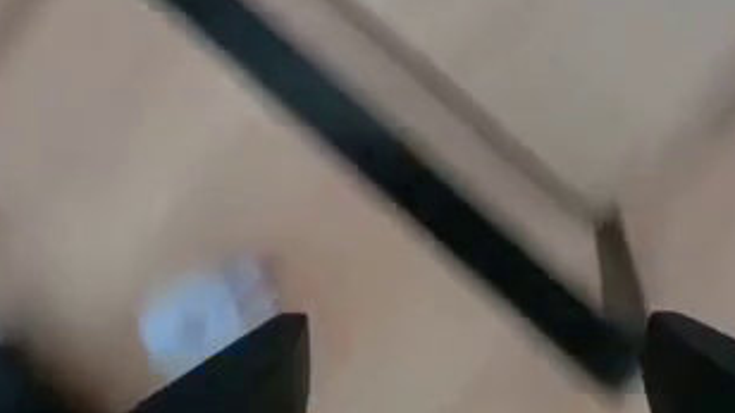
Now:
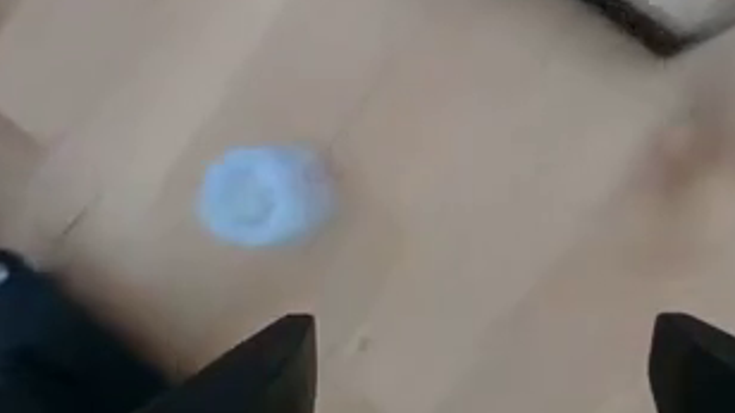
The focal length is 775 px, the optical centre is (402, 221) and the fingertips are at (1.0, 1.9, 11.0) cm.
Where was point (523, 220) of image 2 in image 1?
[455, 337]
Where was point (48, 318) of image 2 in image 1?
[6, 388]
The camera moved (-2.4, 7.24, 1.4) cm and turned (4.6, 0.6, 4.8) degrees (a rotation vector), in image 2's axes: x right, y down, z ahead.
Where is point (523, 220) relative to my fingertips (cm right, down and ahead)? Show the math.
Match in image 1: (455, 337)
Lens distortion: small
Corrected for the turn = (455, 337) rotated by (-4.6, -0.6, -4.8) degrees = (460, 397)
Disparity in y = 397 - 220 = 177 px
Pixels from centre = 397 - 221 = 176 px
Depth = (focal length * move down - pixels from centre * move ahead) / disparity = (775 * 7.24 - 176 * 1.4) / 177 = (5611 - 246.4) / 177 = 5364.6 / 177 = 30.3 cm
Right of the camera = (x - centre x) * depth / focal length = (523 - 402) * 30.3 / 775 = 4.7 cm
Down from the camera = (y - centre y) * depth / focal length = (220 - 221) * 30.3 / 775 = 0.0 cm
From the fingertips = (right, down, depth) - fingertips = (4.7, 0.0, 30.3) - (1.0, 1.9, 11.0) = (3.7, -1.9, 19.3) cm
Between the fingers? no
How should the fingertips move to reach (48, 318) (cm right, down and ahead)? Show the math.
Match in image 1: (6, 388)
Lens distortion: small
Corrected for the turn = (6, 388) rotated by (-4.6, -0.6, -4.8) degrees = (5, 490)
Disparity in y = 490 - 318 = 172 px
Pixels from centre = 490 - 221 = 269 px
Depth = (focal length * move down - pixels from centre * move ahead) / disparity = (775 * 7.24 - 269 * 1.4) / 172 = (5611 - 376.6) / 172 = 5234.4 / 172 = 30.4 cm
Right of the camera = (x - centre x) * depth / focal length = (48 - 402) * 30.4 / 775 = -13.9 cm
Down from the camera = (y - centre y) * depth / focal length = (318 - 221) * 30.4 / 775 = 3.8 cm
From the fingertips = (right, down, depth) - fingertips = (-13.9, 3.8, 30.4) - (1.0, 1.9, 11.0) = (-14.9, 1.9, 19.4) cm
Between the fingers? no
